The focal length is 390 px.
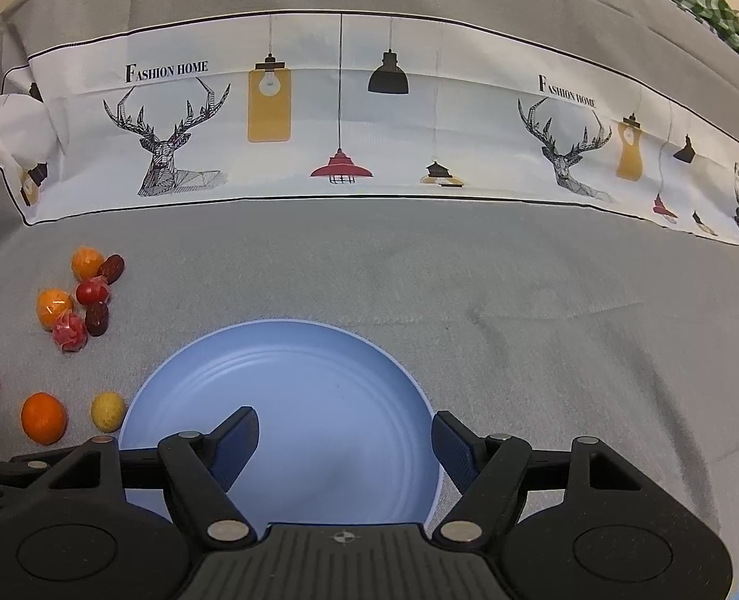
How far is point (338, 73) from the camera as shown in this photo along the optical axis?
48.5 cm

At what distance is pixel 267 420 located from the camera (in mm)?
246

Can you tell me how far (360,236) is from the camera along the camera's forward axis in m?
0.408

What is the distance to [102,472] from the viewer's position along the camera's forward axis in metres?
0.063

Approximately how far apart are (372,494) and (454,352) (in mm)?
134

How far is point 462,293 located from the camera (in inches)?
14.09

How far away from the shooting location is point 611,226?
500mm

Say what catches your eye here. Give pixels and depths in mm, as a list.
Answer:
- grey cloth (534, 339): 322 mm
- blue plate (297, 359): 278 mm

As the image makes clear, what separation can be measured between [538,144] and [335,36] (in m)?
0.349

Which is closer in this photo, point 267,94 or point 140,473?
point 140,473

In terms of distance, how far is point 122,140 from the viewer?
46.3 cm

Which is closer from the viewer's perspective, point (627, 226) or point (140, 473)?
point (140, 473)

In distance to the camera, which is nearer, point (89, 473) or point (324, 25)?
point (89, 473)

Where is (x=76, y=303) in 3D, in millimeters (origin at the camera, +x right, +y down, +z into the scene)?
(-277, -1, 300)

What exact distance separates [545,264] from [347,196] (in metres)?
0.244

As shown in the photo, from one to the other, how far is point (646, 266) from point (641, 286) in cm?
6.0

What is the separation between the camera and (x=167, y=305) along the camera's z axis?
315mm

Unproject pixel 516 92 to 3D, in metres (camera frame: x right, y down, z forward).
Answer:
(0.227, -0.317, 0.513)
